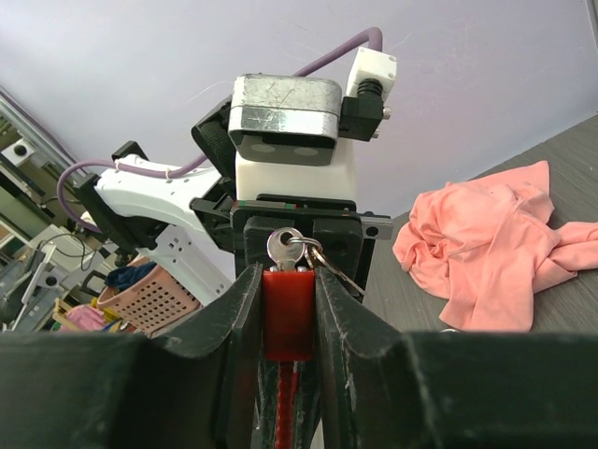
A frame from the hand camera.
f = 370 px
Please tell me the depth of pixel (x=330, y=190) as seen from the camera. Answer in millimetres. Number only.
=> 180
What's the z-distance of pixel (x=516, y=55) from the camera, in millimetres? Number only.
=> 678
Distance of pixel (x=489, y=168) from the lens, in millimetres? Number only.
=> 741
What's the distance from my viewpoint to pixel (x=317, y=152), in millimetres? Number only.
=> 155
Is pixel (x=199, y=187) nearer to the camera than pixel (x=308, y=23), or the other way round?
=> pixel (x=199, y=187)
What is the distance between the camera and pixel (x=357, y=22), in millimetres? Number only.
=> 660
